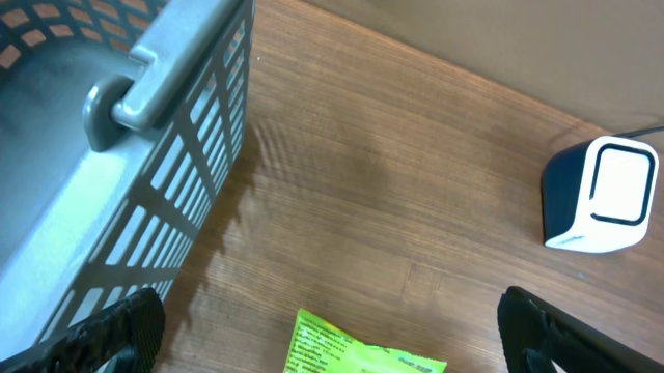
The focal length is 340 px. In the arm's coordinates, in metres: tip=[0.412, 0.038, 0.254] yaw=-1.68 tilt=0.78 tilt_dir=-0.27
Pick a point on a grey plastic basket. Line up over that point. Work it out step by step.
Grey plastic basket: pixel (118, 180)
Spot straight below the gripper: (291, 298)
Gap right in the image ≈ -0.074 m
Gap up in the image ≈ 0.041 m
Image right, in the arm's axes = (cos(yaw), sin(yaw)) = (cos(-1.68), sin(-1.68)) = (-0.109, -0.994)
Image up, in the arm's axes = (-sin(yaw), cos(yaw)) = (0.994, -0.109)
Move = gap right · image right + gap up · image up = -0.074 · (-0.109, -0.994) + 0.041 · (0.994, -0.109) = (0.049, 0.069) m
Goal = tip + move = (0.412, 0.038) + (0.049, 0.069) = (0.461, 0.107) m
Length of the move = √(0.049² + 0.069²) = 0.085 m
Lined up before moving (within 0.02 m)? 0.085 ≥ 0.02, so no
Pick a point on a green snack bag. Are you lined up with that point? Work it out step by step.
Green snack bag: pixel (326, 351)
Spot straight below the gripper: (291, 298)
Gap right in the image ≈ 0.033 m
Gap up in the image ≈ -0.047 m
Image right, in the arm's axes = (cos(yaw), sin(yaw)) = (cos(-1.68), sin(-1.68)) = (-0.109, -0.994)
Image up, in the arm's axes = (-sin(yaw), cos(yaw)) = (0.994, -0.109)
Move = gap right · image right + gap up · image up = 0.033 · (-0.109, -0.994) + (-0.047) · (0.994, -0.109) = (-0.050, -0.028) m
Goal = tip + move = (0.412, 0.038) + (-0.050, -0.028) = (0.362, 0.010) m
Length of the move = √((-0.050)² + (-0.028)²) = 0.057 m
Lined up (within 0.02 m)? 0.057 ≥ 0.02, so no
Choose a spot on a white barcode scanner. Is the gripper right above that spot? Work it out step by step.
White barcode scanner: pixel (600, 174)
Spot straight below the gripper: (291, 298)
Gap right in the image ≈ 0.319 m
Gap up in the image ≈ 0.128 m
Image right, in the arm's axes = (cos(yaw), sin(yaw)) = (cos(-1.68), sin(-1.68)) = (-0.109, -0.994)
Image up, in the arm's axes = (-sin(yaw), cos(yaw)) = (0.994, -0.109)
Move = gap right · image right + gap up · image up = 0.319 · (-0.109, -0.994) + 0.128 · (0.994, -0.109) = (0.092, -0.331) m
Goal = tip + move = (0.412, 0.038) + (0.092, -0.331) = (0.504, -0.293) m
Length of the move = √(0.092² + (-0.331)²) = 0.344 m
Lined up (within 0.02 m)? 0.344 ≥ 0.02, so no
